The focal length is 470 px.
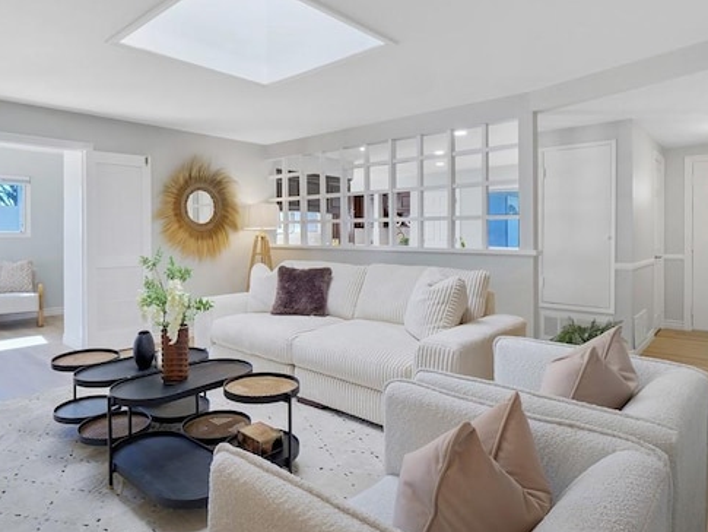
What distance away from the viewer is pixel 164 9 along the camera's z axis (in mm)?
2336

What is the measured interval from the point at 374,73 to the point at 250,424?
8.22 feet

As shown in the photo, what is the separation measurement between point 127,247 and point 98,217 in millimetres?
420

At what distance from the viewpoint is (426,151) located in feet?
21.0

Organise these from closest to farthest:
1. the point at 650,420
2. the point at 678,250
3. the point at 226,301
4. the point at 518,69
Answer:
the point at 650,420 < the point at 518,69 < the point at 226,301 < the point at 678,250

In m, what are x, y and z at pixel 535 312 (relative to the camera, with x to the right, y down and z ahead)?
(1.46, 0.37, 3.98)

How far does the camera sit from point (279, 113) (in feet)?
14.6

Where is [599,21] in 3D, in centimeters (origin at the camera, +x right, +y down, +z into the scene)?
(133, -134, 265)

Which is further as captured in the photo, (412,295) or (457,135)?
(457,135)

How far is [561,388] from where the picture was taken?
155cm

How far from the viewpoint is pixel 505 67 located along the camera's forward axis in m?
3.35

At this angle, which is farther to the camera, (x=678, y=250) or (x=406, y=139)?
(x=678, y=250)

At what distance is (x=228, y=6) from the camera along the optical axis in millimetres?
2835

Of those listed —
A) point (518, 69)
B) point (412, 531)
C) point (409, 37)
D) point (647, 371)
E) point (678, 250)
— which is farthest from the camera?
point (678, 250)

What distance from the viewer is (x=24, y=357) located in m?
4.44

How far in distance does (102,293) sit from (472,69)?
13.0 ft

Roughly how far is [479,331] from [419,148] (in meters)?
2.26

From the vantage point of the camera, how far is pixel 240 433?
2278mm

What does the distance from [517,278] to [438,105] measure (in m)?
1.69

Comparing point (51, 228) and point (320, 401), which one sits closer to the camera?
point (320, 401)

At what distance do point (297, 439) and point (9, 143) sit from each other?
3695mm

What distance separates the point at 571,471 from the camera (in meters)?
1.13

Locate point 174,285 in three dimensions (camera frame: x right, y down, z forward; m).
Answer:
(-0.99, 0.11, 2.53)
